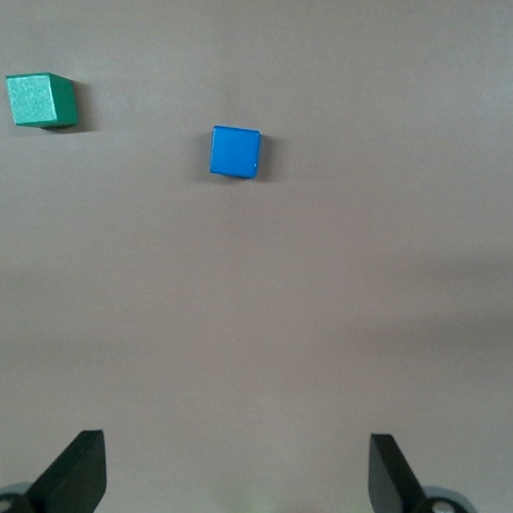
Query: Teleop here, how wide is the blue cube so I can set the jaws?
Result: 2.1 inches
